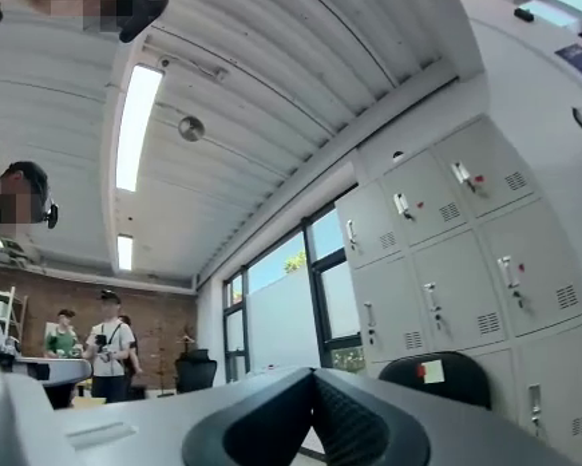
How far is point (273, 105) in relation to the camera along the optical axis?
165.7 centimetres

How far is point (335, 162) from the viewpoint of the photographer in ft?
6.496

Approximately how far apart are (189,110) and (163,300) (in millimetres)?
4058

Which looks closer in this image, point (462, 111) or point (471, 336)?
point (471, 336)

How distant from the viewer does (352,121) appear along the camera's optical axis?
1.820 metres

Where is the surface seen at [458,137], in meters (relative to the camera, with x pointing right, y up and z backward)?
(0.719, 0.463, -0.706)

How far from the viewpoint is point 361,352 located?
148.4cm

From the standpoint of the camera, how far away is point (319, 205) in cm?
235.9

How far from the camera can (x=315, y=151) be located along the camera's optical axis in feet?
6.962

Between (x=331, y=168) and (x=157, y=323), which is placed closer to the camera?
(x=331, y=168)

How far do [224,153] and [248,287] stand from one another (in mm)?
2223

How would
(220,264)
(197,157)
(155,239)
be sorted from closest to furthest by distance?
(197,157), (155,239), (220,264)

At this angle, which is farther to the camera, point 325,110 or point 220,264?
point 220,264

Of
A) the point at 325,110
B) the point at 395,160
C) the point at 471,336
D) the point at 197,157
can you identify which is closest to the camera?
the point at 471,336

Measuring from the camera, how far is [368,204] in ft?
3.277

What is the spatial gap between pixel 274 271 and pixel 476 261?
2532 mm

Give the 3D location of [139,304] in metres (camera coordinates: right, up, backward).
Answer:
(-3.286, -1.386, -3.676)

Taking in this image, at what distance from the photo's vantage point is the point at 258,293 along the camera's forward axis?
118.63 inches

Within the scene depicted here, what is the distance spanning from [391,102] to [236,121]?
1.349m

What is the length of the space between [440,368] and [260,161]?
2242mm

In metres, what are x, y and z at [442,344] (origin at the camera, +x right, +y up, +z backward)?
(0.544, -0.387, -0.533)

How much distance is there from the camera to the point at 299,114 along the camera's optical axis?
174.8 cm

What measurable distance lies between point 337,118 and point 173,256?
3570 mm
